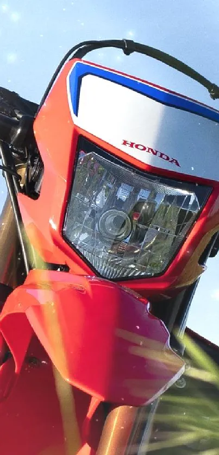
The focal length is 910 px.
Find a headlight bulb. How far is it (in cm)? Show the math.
Position in the image: (114, 225)
Endpoints: (99, 217), (130, 232)
Span in the image = sqrt((130 - 99)^2 + (232 - 217)^2) = 34 px
True span ≈ 4.5 cm
Distance from the camera = focal length * true span / span in the image = 910 * 4.5 / 34 = 120.4 cm
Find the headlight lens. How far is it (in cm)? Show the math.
Position in the image: (127, 215)
Endpoints: (71, 190), (183, 239)
Span in the image = sqrt((183 - 71)^2 + (239 - 190)^2) = 122 px
True span ≈ 16.2 cm
Distance from the camera = focal length * true span / span in the image = 910 * 16.2 / 122 = 120.8 cm
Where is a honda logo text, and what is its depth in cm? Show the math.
Position in the image: (151, 151)
Endpoints: (123, 140), (179, 163)
Span in the image = sqrt((179 - 123)^2 + (163 - 140)^2) = 61 px
True span ≈ 7.8 cm
Distance from the camera = focal length * true span / span in the image = 910 * 7.8 / 61 = 116.4 cm
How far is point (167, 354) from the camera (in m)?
1.030
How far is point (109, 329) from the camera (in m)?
0.991
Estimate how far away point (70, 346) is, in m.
0.984
